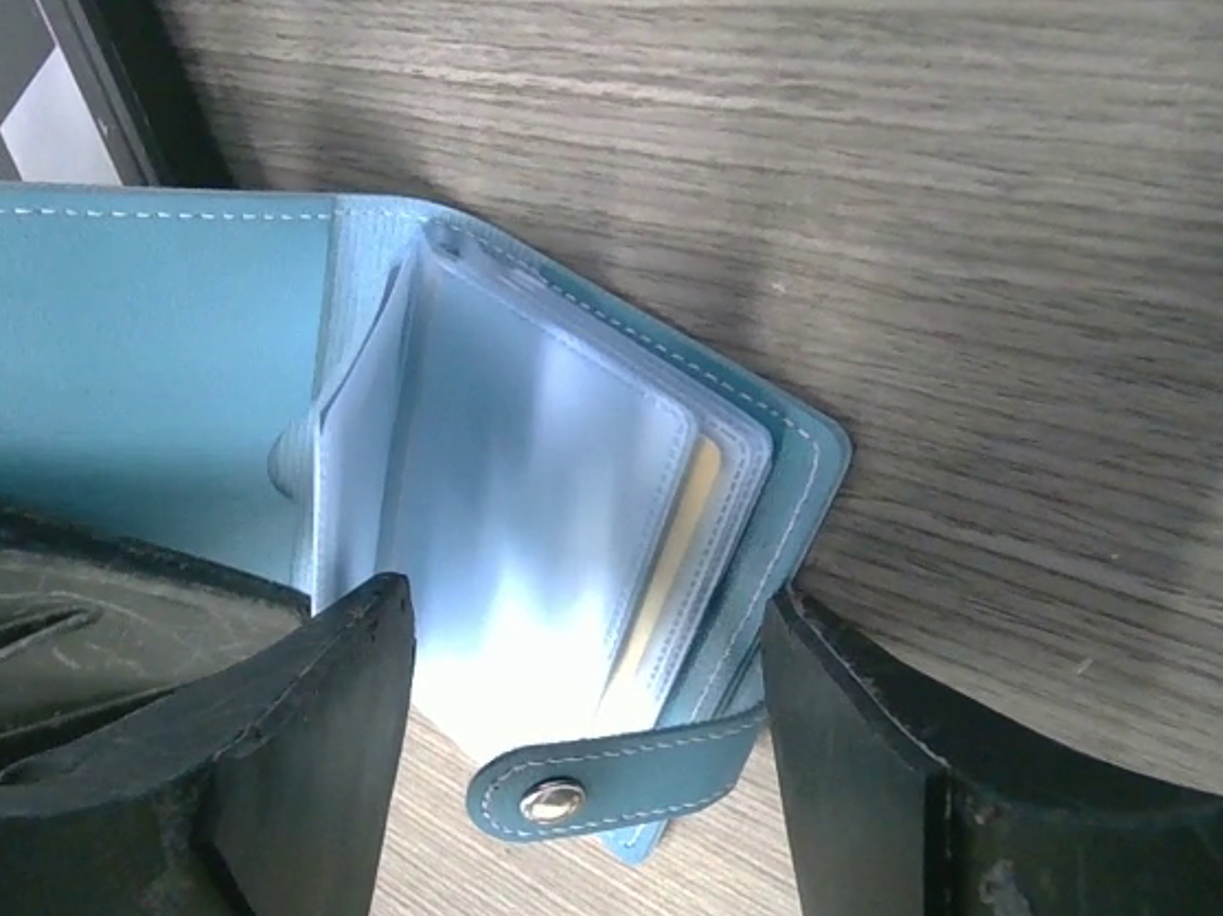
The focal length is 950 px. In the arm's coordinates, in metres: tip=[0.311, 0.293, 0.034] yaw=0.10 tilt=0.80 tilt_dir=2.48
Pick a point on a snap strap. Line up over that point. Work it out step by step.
Snap strap: at (616, 776)
Spot straight below the gripper: (594, 591)
Offset right in the image ≈ 0.015 m
Offset up in the image ≈ -0.020 m
Image right, in the arm's axes = (cos(yaw), sin(yaw)) = (cos(0.10), sin(0.10)) = (0.995, 0.100)
Image up, in the arm's axes = (-sin(yaw), cos(yaw)) = (-0.100, 0.995)
Move = offset right · image right + offset up · image up = 0.015 · (0.995, 0.100) + (-0.020) · (-0.100, 0.995) = (0.017, -0.018) m
Goal = tip + move = (0.311, 0.293) + (0.017, -0.018) = (0.328, 0.275) m
Distance to move = √(0.017² + (-0.018)²) = 0.025 m
Already lined up (within 0.02 m)? 0.025 ≥ 0.02, so no
